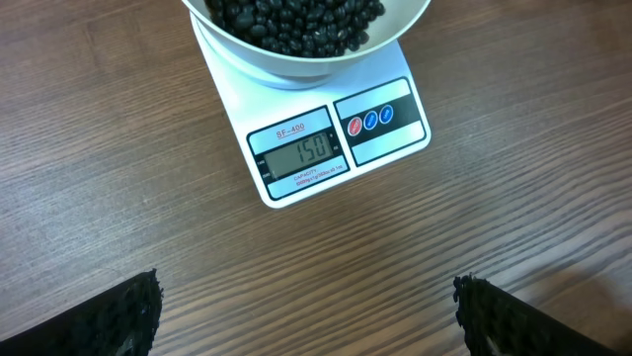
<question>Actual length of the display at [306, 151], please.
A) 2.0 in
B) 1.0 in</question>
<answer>A)</answer>
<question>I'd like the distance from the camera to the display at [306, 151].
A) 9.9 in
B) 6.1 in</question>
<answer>A)</answer>
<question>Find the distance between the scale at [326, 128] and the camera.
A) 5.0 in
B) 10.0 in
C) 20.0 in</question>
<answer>B)</answer>
